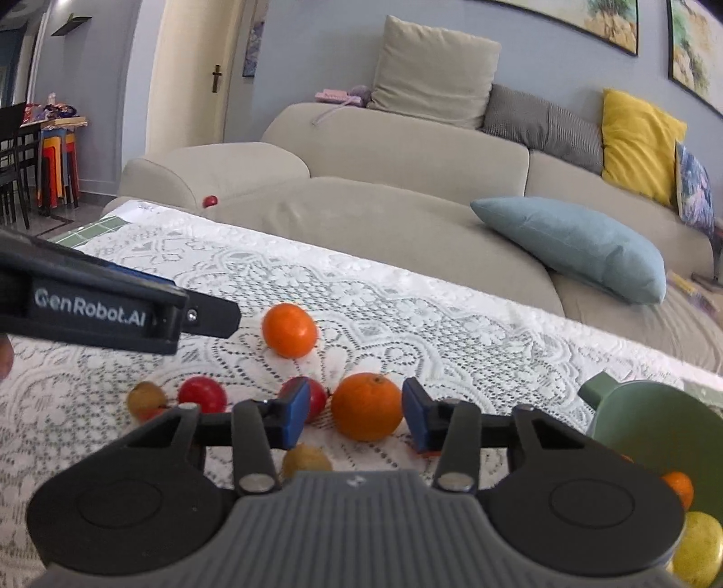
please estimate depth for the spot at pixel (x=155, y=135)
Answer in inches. 73 in.
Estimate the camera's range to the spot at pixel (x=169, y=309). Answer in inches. 3 in.
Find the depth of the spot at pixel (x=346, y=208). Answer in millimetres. 647 mm.
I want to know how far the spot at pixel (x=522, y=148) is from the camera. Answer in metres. 0.99 m.
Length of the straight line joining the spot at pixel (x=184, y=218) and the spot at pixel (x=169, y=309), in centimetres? 51 cm.
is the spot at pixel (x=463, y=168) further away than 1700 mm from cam Nope.
